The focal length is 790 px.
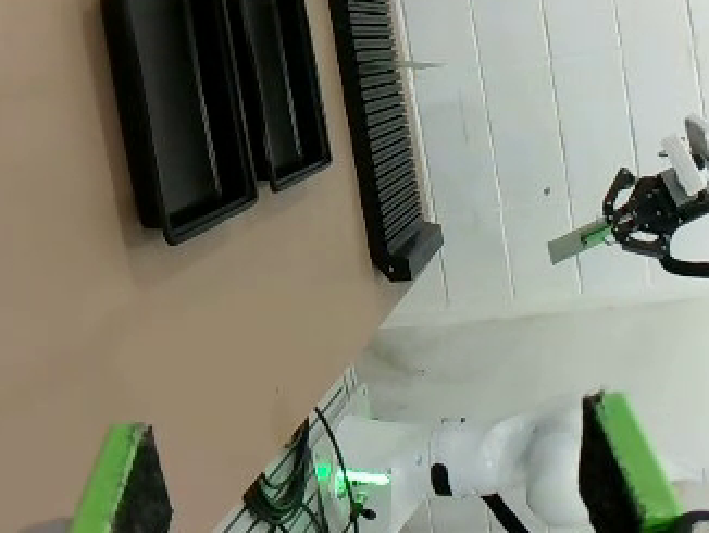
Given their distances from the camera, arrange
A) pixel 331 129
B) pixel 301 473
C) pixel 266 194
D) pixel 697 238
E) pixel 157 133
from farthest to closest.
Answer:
pixel 697 238 → pixel 301 473 → pixel 331 129 → pixel 266 194 → pixel 157 133

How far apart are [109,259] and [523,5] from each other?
1730 mm

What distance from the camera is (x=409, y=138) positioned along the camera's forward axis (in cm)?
110.1

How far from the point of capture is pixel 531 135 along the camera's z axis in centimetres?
205.2

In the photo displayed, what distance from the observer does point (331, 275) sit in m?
0.84

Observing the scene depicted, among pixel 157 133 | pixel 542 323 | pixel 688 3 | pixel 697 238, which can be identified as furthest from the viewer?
pixel 542 323

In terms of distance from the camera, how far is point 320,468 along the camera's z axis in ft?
3.55

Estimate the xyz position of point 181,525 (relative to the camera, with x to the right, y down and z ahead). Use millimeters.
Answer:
(-125, 189, 543)

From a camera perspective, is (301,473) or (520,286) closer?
(301,473)

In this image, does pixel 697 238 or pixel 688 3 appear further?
pixel 697 238

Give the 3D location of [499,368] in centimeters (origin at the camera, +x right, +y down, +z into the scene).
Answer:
(40.2, 29.1, 217.7)

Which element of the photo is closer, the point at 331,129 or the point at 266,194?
the point at 266,194

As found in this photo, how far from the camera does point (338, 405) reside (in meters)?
1.18

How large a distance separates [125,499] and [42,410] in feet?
1.11

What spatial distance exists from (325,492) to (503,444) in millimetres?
258

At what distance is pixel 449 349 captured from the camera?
221.3 centimetres

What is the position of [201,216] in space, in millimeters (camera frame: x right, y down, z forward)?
(-112, -35, 568)

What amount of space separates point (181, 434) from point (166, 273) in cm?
11.8

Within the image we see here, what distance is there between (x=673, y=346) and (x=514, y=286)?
475 mm

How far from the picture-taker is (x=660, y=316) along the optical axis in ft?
6.53

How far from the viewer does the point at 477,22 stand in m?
2.02

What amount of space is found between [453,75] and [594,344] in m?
0.83

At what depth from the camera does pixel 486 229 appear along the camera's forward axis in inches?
84.90
